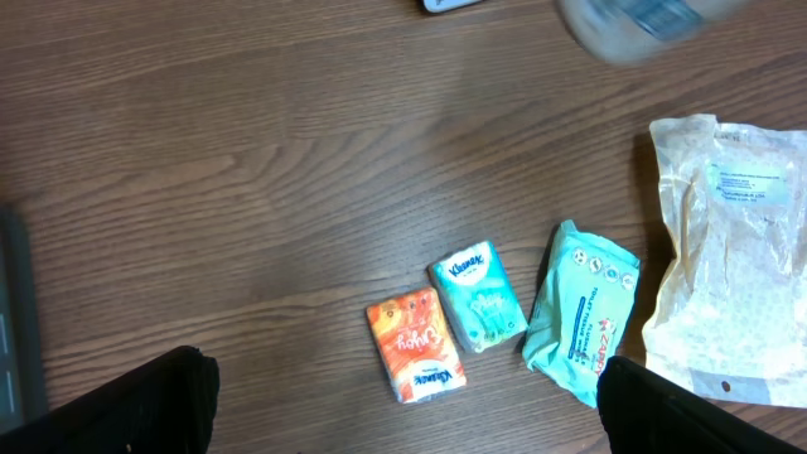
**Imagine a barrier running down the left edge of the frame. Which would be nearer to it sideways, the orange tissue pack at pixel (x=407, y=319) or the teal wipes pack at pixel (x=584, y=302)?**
the orange tissue pack

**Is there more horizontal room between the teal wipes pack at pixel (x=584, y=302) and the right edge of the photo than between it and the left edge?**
no

